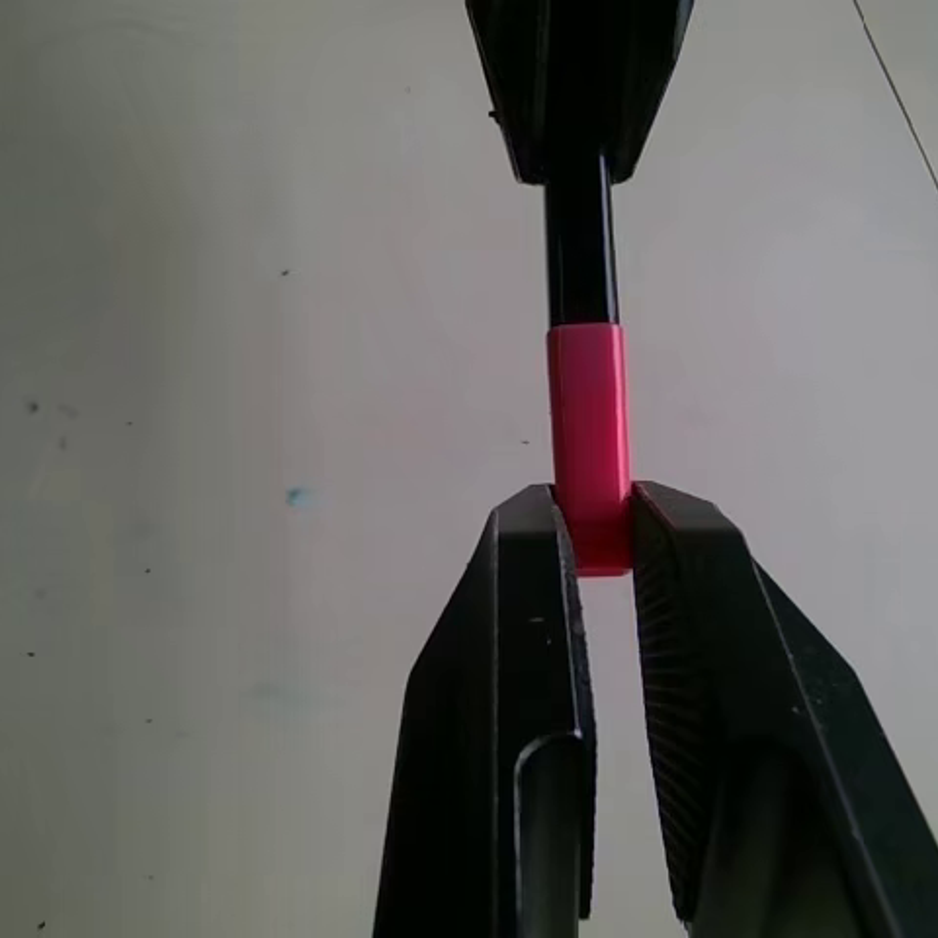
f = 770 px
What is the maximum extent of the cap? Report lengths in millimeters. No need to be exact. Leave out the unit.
33

